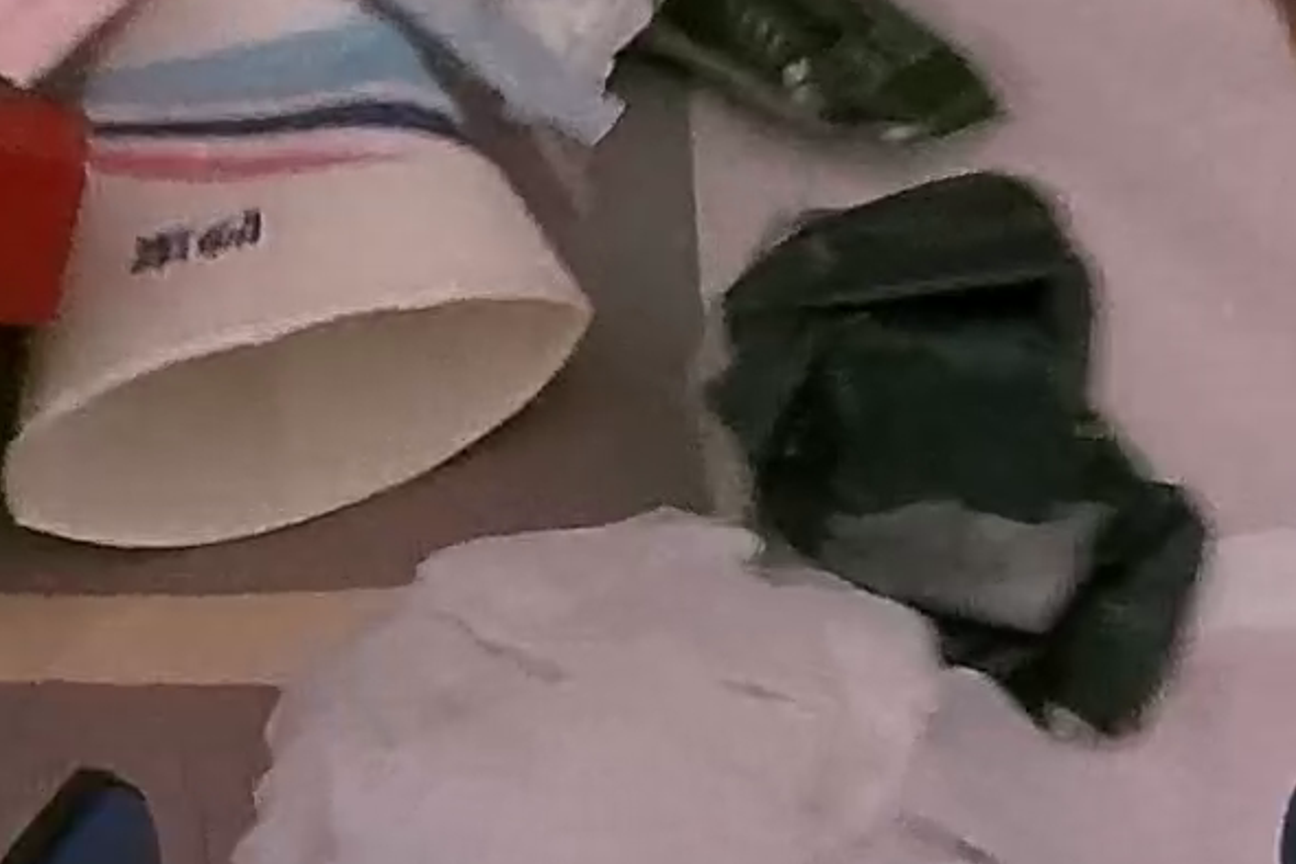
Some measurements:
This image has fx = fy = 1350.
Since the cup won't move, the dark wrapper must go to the left in the image to meet it.
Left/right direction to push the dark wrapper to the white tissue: left.
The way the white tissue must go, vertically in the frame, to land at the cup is up.
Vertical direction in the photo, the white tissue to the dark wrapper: up.
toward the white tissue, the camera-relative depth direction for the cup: closer
